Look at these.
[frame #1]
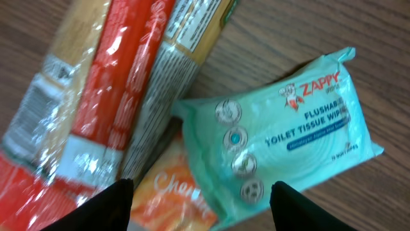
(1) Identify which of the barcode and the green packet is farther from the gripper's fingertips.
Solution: barcode
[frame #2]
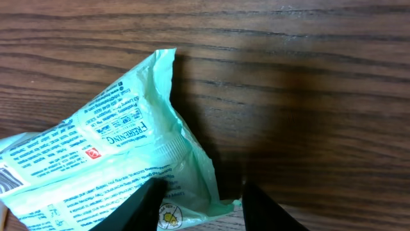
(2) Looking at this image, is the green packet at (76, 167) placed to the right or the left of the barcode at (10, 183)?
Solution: right
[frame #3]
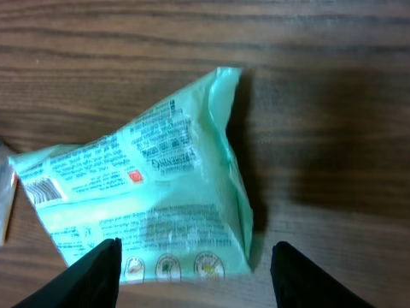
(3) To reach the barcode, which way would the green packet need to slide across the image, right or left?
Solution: left
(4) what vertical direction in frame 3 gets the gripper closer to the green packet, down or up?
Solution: up
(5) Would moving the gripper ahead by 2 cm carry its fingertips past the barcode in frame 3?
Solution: no
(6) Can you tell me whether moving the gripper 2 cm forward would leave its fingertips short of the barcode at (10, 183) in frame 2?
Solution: no
